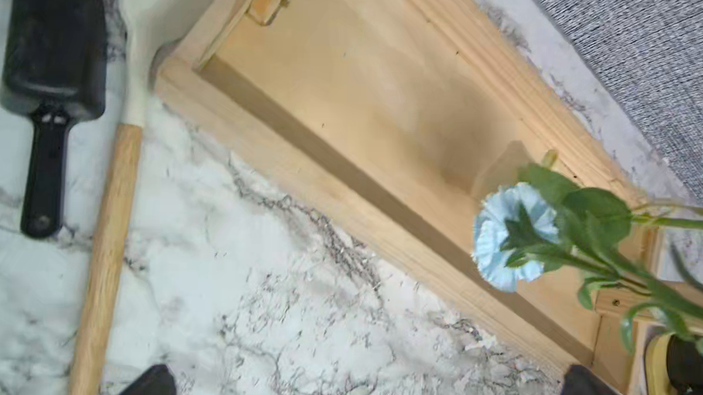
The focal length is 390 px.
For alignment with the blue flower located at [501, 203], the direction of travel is right.
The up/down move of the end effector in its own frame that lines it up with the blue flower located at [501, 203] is 2.5 in down.
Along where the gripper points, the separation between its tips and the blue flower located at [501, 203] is 6.8 in.
